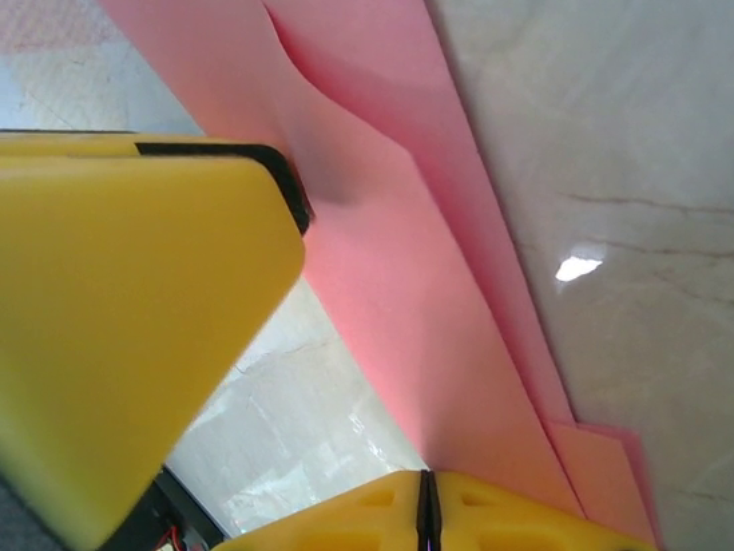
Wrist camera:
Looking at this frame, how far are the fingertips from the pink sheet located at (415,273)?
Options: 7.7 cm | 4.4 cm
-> 4.4 cm
